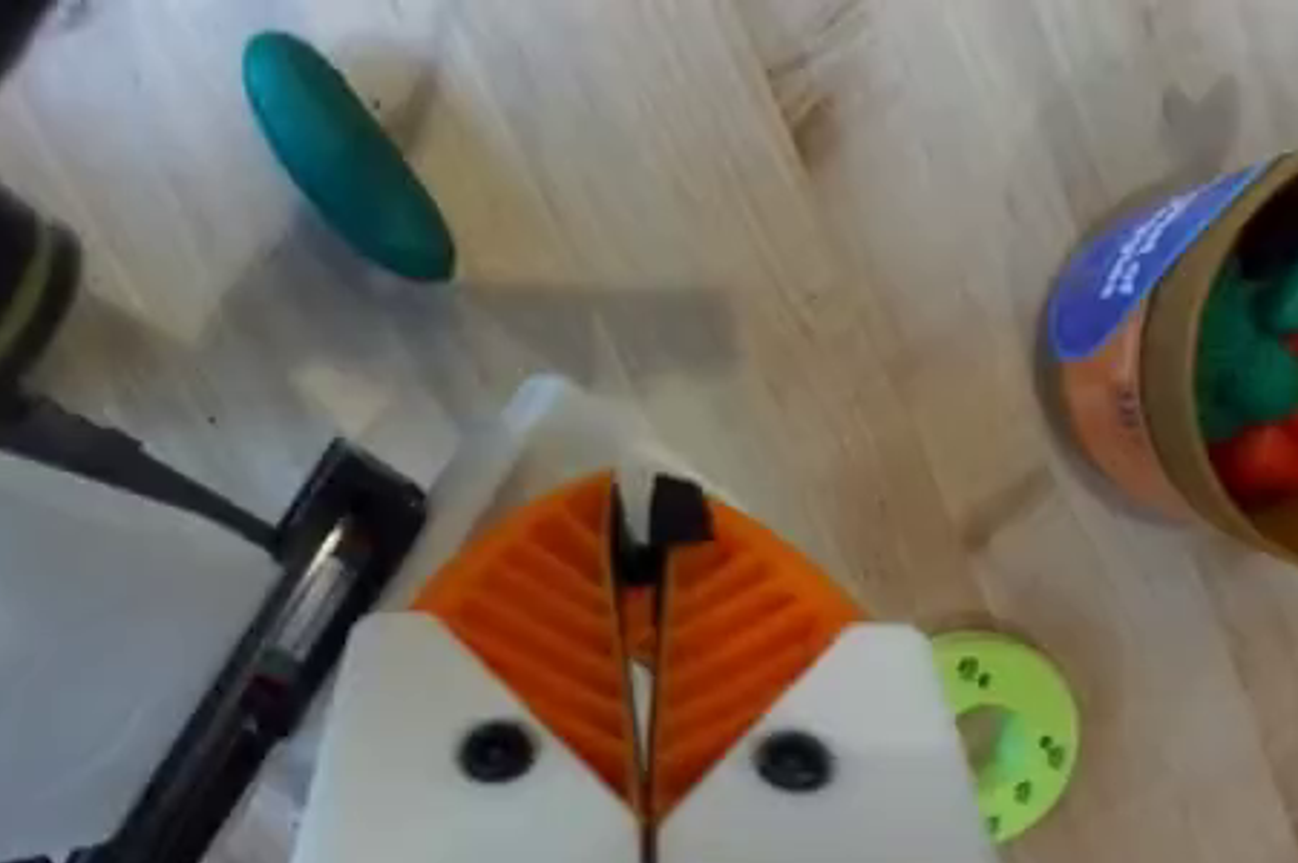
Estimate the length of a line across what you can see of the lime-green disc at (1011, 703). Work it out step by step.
Real span: about 8.1 cm
Edge pixels: (989, 631), (1046, 815)
Span in the image = sqrt((1046 - 989)^2 + (815 - 631)^2) = 193 px
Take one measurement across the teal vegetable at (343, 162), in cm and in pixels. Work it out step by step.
Real span: about 3.3 cm
Edge pixels: (304, 192), (384, 132)
Span in the image = sqrt((384 - 304)^2 + (192 - 132)^2) = 100 px
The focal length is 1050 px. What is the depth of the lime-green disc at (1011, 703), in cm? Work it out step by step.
Depth = focal length * real span / span in the image = 1050 * 8.1 / 193 = 44.1 cm
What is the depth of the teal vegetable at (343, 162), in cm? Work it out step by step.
Depth = focal length * real span / span in the image = 1050 * 3.3 / 100 = 34.6 cm
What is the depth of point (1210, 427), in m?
0.364
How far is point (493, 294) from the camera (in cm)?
37.5
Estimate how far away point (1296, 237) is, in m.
0.346
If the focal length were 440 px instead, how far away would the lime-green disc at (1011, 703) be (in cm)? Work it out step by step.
Depth = focal length * real span / span in the image = 440 * 8.1 / 193 = 18.5 cm
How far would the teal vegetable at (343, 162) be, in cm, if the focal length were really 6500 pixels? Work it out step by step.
Depth = focal length * real span / span in the image = 6500 * 3.3 / 100 = 214.5 cm
